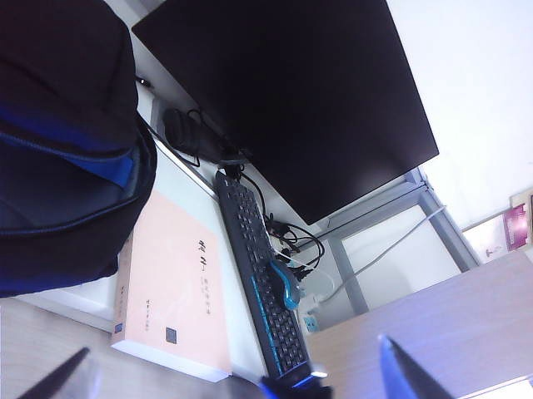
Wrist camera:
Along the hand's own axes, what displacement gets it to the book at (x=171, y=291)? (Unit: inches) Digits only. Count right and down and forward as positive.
(-4.2, 8.4, 10.0)
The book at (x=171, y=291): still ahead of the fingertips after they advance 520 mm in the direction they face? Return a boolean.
False
